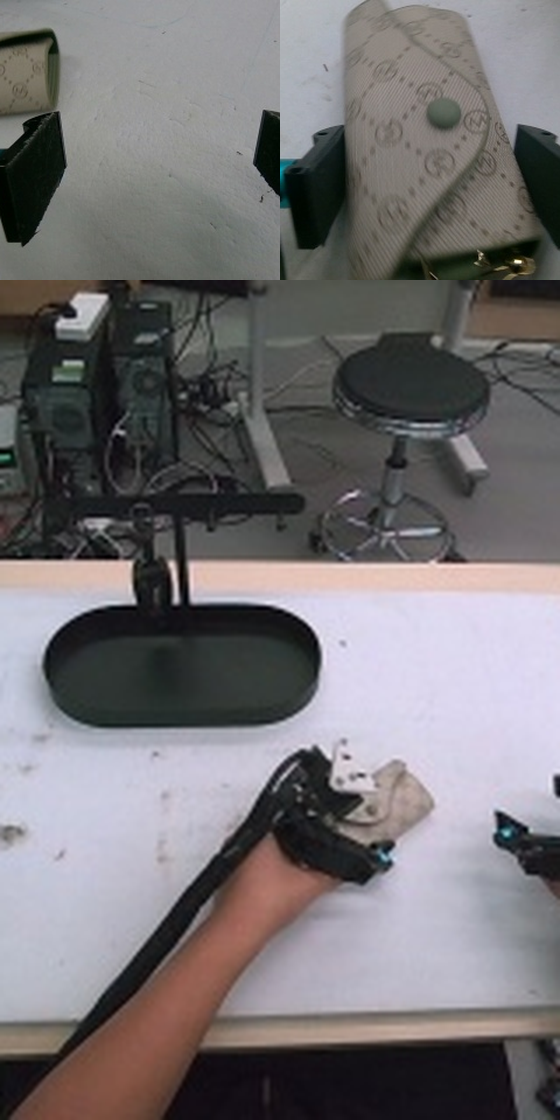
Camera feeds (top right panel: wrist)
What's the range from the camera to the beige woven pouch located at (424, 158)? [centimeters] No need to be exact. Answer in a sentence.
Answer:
The beige woven pouch located at (424, 158) lies at roughly 7cm from the camera.
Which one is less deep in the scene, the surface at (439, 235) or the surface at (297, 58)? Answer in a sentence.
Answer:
The surface at (439, 235) and the surface at (297, 58) differ in depth, and the closer of them is the surface at (439, 235).
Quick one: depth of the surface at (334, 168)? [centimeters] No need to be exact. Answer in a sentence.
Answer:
The surface at (334, 168) lies at roughly 8cm from the camera.
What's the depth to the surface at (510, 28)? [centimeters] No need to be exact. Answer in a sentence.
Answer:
The surface at (510, 28) is at a depth of 15cm.
